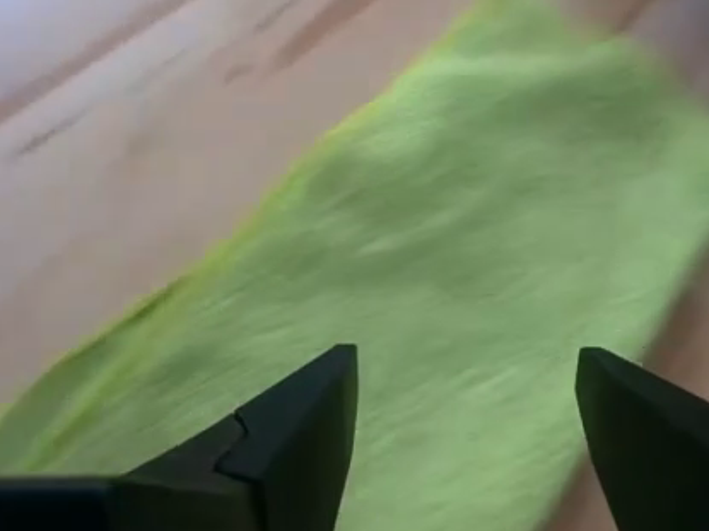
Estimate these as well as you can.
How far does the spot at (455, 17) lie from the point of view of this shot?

Close to 247 millimetres.

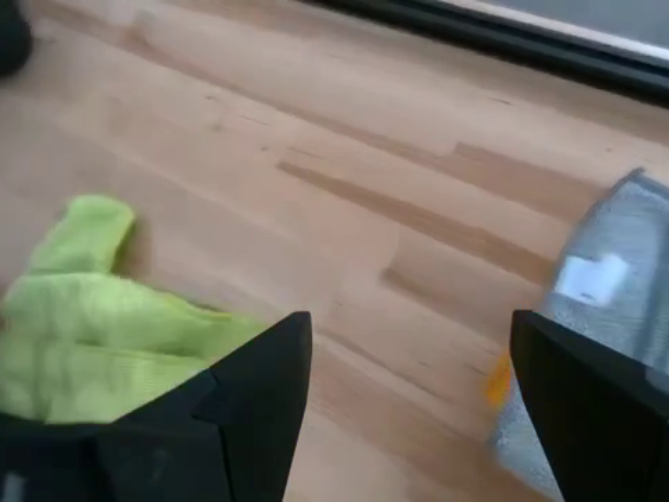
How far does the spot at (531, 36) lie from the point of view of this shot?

Close to 310 millimetres.

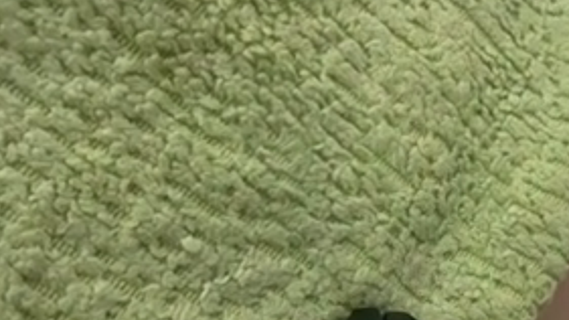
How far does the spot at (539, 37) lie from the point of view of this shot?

Close to 122 millimetres.

